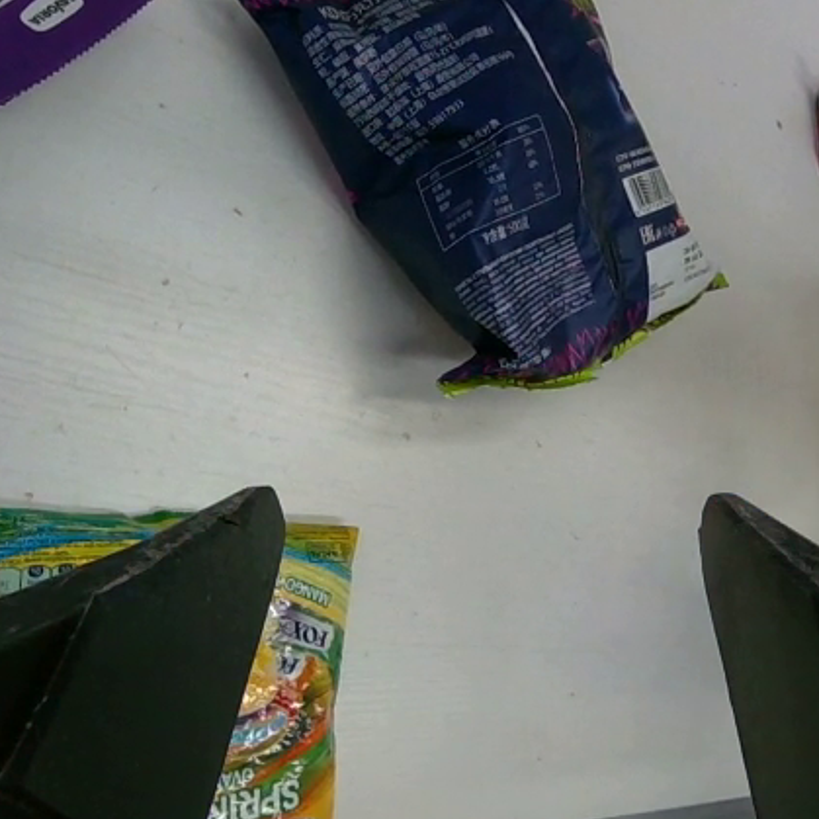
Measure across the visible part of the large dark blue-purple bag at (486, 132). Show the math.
True span ≈ 13.3 cm
Edge pixels: (354, 205), (611, 64)
Span in pixels = √((611 − 354)² + (205 − 64)²) = 293 px
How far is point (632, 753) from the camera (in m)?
0.45
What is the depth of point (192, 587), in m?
0.11
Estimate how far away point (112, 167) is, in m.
0.29
